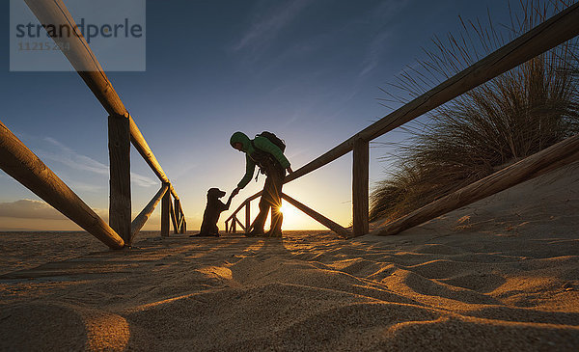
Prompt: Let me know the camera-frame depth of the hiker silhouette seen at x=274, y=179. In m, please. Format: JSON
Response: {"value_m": 4.571}

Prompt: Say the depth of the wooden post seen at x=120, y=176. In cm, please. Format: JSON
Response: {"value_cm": 270.5}

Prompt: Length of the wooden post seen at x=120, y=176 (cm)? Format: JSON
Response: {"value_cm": 104.9}

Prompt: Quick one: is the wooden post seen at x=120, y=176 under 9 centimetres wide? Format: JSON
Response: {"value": false}

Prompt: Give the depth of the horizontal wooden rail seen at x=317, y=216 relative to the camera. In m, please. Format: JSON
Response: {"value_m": 3.694}

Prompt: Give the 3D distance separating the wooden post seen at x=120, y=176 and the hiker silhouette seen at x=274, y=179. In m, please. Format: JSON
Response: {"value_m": 2.198}

